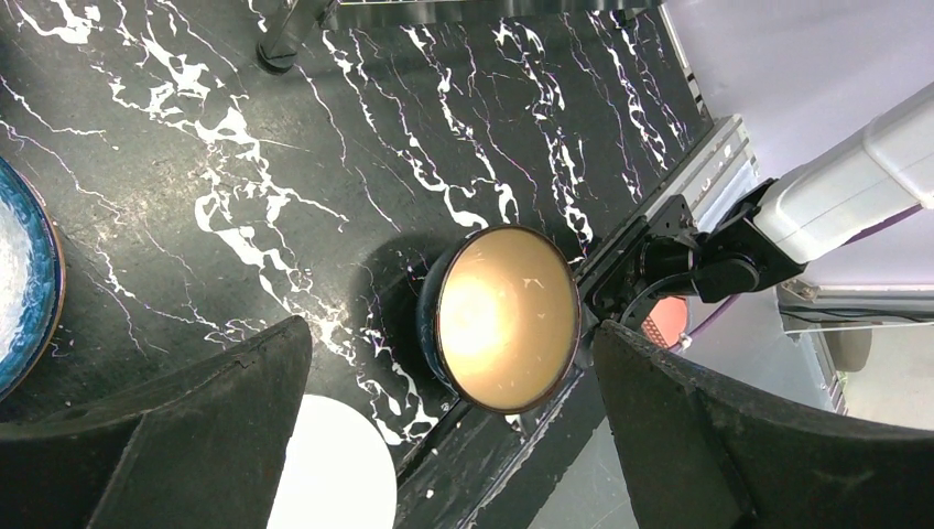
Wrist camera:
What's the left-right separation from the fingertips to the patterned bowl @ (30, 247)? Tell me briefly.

Roughly 143 mm left for the patterned bowl @ (30, 247).

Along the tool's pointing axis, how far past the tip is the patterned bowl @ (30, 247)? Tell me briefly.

I'd say 25 mm.

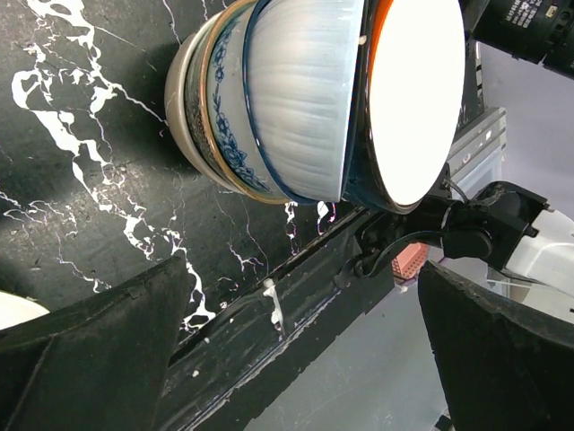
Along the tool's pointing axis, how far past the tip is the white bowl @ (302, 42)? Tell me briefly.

I'd say 77 mm.

